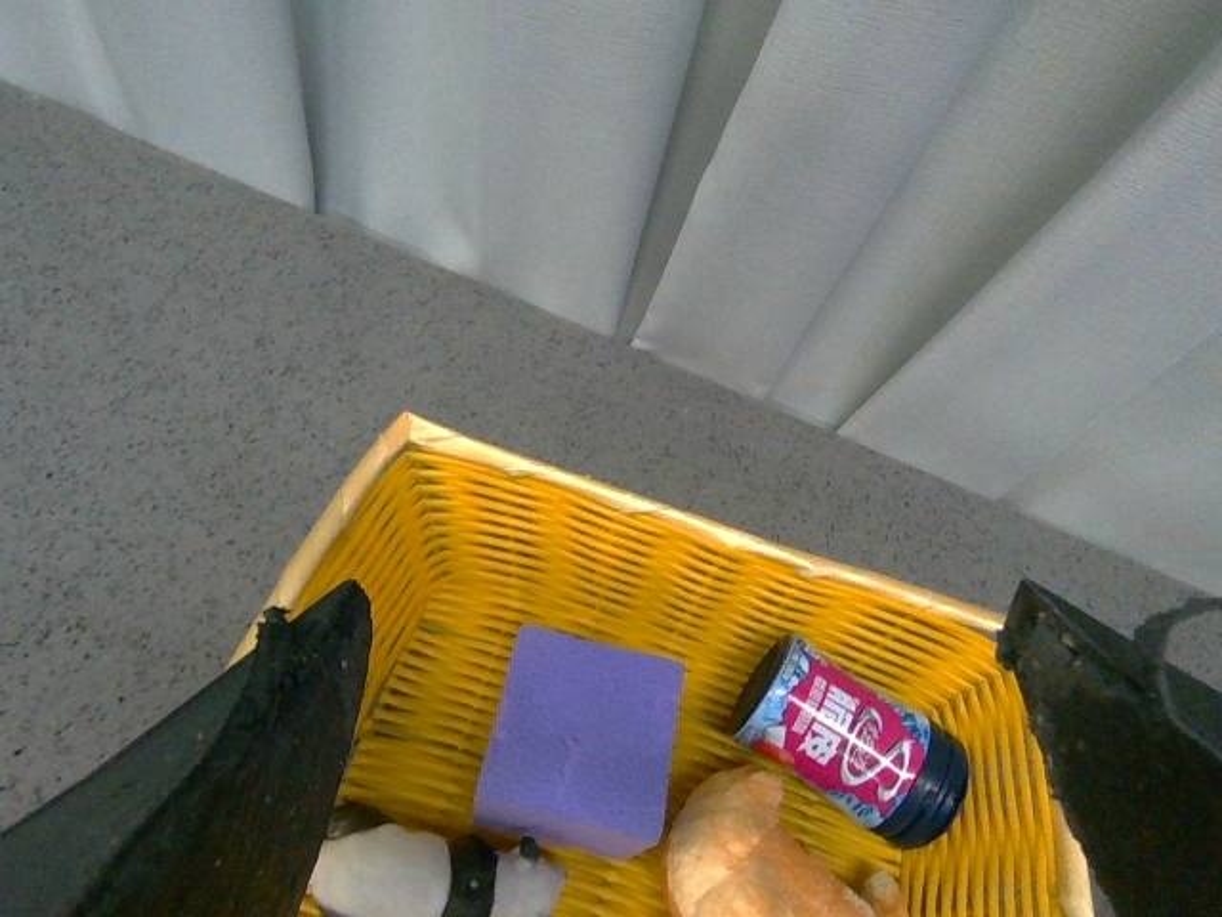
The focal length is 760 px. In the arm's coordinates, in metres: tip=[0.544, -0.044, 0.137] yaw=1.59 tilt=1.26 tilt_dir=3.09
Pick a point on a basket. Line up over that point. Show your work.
Basket: at (468, 539)
Spot straight below the gripper: (504, 904)
Error right in the image ~ -0.028 m
Error up in the image ~ 0.135 m
Image right, in the arm's axes = (cos(yaw), sin(yaw)) = (cos(1.59), sin(1.59)) = (-0.019, 1.000)
Image up, in the arm's axes = (-sin(yaw), cos(yaw)) = (-1.000, -0.019)
Move = error right * image right + error up * image up = -0.028 * (-0.019, 1.000) + 0.135 * (-1.000, -0.019) = (-0.134, -0.031) m
Target = tip + move = (0.544, -0.044) + (-0.134, -0.031) = (0.410, -0.075) m
Length of the move = sqrt((-0.134)**2 + (-0.031)**2) = 0.138 m
Lined up before the move (within 0.02 m)? 0.138 >= 0.02, so no
